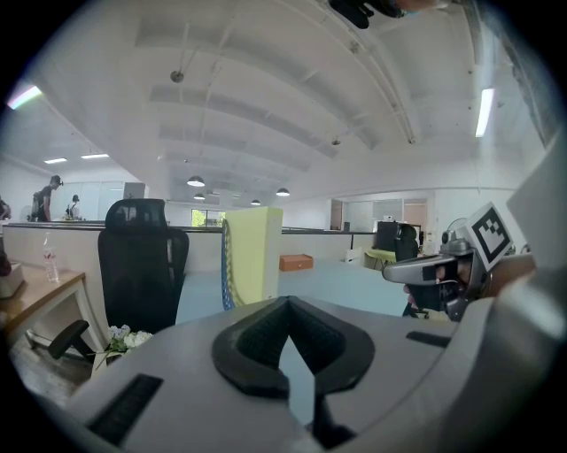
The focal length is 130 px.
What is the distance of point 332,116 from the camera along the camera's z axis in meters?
2.507

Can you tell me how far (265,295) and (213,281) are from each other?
0.495 metres

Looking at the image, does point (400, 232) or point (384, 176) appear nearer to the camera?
point (400, 232)

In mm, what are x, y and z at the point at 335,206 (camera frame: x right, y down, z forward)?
(1917, -903, 4961)

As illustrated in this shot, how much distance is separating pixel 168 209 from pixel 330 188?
6319mm

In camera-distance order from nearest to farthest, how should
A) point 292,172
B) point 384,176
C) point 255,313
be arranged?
point 255,313 → point 384,176 → point 292,172

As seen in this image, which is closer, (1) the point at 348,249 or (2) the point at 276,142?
(1) the point at 348,249

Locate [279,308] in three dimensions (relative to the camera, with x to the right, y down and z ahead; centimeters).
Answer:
(-0.5, 6.0, 9.4)

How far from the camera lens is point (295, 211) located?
5.688m

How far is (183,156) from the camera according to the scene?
135.71 inches

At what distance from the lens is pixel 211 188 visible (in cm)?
511.0

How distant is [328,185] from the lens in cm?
443.6

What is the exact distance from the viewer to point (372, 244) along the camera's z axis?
6.634 feet

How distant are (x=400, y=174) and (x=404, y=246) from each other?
108.85 inches

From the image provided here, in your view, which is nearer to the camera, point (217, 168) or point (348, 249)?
point (348, 249)

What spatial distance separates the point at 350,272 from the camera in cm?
87.3

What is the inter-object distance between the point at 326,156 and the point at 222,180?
13.774 feet

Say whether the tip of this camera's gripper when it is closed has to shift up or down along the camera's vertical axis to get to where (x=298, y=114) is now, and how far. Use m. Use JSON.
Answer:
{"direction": "up", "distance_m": 2.820}

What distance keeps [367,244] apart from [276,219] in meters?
2.119

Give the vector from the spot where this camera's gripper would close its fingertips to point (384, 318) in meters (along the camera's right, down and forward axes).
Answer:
(0.049, -0.002, -0.051)

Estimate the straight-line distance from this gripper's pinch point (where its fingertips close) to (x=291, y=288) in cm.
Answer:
55.7

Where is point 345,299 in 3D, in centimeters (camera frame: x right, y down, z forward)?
(26.5, 30.7, 52.2)

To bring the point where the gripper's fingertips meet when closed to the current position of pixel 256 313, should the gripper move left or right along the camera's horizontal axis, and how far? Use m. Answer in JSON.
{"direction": "left", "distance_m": 0.027}

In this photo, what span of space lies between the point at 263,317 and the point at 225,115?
13.080ft

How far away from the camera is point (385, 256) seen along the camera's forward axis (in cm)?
166.6

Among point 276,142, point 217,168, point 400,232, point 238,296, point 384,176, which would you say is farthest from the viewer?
point 217,168

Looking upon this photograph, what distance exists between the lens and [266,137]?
3390 mm
